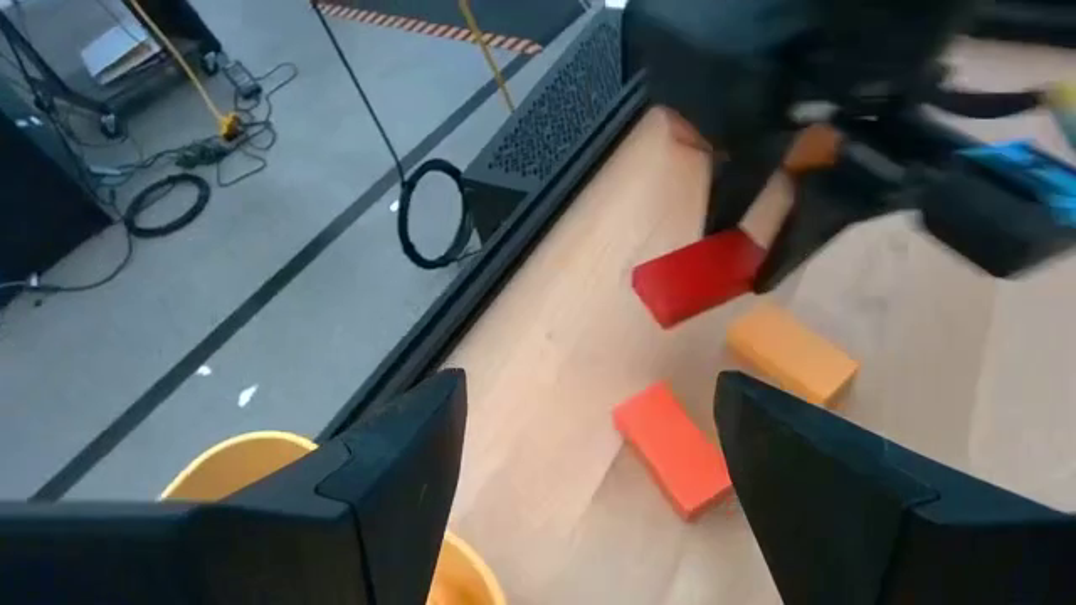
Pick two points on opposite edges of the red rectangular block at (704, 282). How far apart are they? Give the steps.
Physical size ≈ 3.2 cm
Edges: (688, 246), (715, 304)
Size in the image = √((715 − 688)² + (304 − 246)²) = 64 px
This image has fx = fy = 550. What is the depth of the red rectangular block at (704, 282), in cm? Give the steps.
Distance = focal length × physical size / size in the image = 550 × 3.2 / 64 = 27.5 cm
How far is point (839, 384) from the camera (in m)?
0.261
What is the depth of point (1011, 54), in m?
0.425
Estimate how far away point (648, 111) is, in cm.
43.7
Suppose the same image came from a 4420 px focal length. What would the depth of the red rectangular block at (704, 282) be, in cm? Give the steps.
Distance = focal length × physical size / size in the image = 4420 × 3.2 / 64 = 221.0 cm
